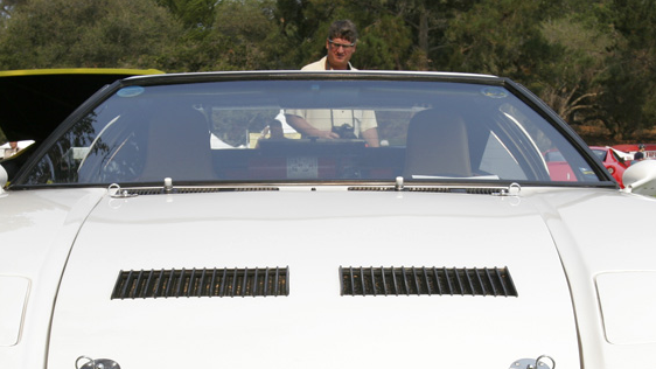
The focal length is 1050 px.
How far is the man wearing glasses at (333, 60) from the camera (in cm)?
321.7
